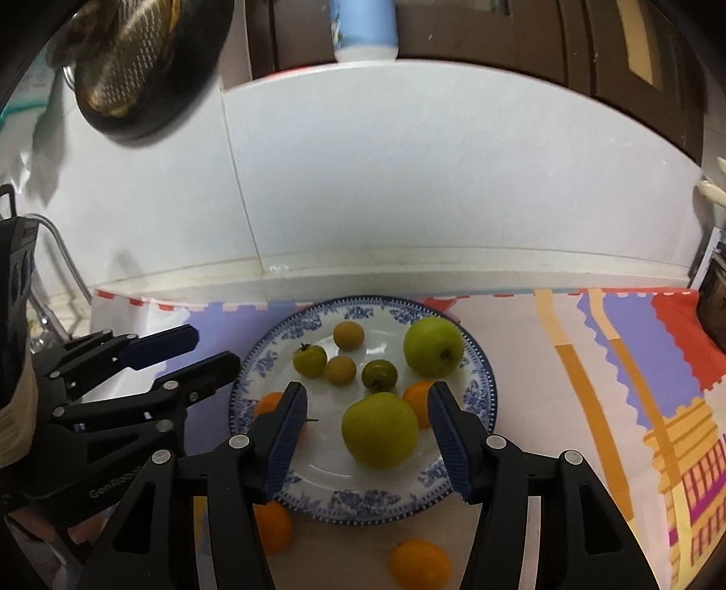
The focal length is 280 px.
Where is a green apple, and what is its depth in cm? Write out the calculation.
Position in the image: (434, 341)
Opposite edges: (403, 340), (462, 354)
Size in the image = sqrt((462 - 403)^2 + (354 - 340)^2) = 61 px
Real size ≈ 4.8 cm
Distance = focal length * real size / size in the image = 280 * 4.8 / 61 = 22.0 cm
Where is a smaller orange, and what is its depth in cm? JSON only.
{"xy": [417, 394], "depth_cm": 18.7}
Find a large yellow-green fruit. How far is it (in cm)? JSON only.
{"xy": [379, 425], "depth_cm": 15.3}
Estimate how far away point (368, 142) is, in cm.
20.9
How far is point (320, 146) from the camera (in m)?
0.211
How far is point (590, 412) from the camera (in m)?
0.177
